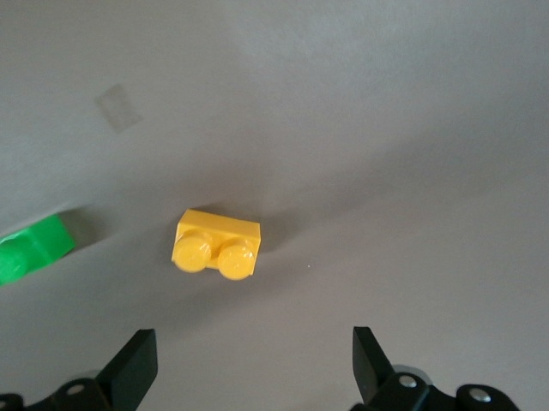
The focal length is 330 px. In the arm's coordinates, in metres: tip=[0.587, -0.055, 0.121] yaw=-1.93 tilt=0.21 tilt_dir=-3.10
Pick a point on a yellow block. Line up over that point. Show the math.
Yellow block: pixel (216, 246)
Spot straight below the gripper: (253, 264)
Error right in the picture ≈ -0.028 m
Error up in the picture ≈ 0.008 m
Picture right, in the arm's axes = (cos(yaw), sin(yaw)) = (cos(-1.93), sin(-1.93)) = (-0.352, -0.936)
Picture up, in the arm's axes = (-sin(yaw), cos(yaw)) = (0.936, -0.352)
Move = error right × picture right + error up × picture up = -0.028 × (-0.352, -0.936) + 0.008 × (0.936, -0.352) = (0.017, 0.023) m
Target = tip + move = (0.587, -0.055) + (0.017, 0.023) = (0.604, -0.032) m
Length of the move = √(0.017² + 0.023²) = 0.029 m
Lined up already (within 0.02 m)? 0.029 ≥ 0.02, so no
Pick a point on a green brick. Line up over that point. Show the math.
Green brick: pixel (33, 249)
Spot straight below the gripper: (253, 264)
Error right in the picture ≈ -0.154 m
Error up in the picture ≈ 0.017 m
Picture right, in the arm's axes = (cos(yaw), sin(yaw)) = (cos(-1.93), sin(-1.93)) = (-0.352, -0.936)
Picture up, in the arm's axes = (-sin(yaw), cos(yaw)) = (0.936, -0.352)
Move = error right × picture right + error up × picture up = -0.154 × (-0.352, -0.936) + 0.017 × (0.936, -0.352) = (0.070, 0.138) m
Target = tip + move = (0.587, -0.055) + (0.070, 0.138) = (0.657, 0.083) m
Length of the move = √(0.070² + 0.138²) = 0.155 m
Lined up already (within 0.02 m)? 0.155 ≥ 0.02, so no
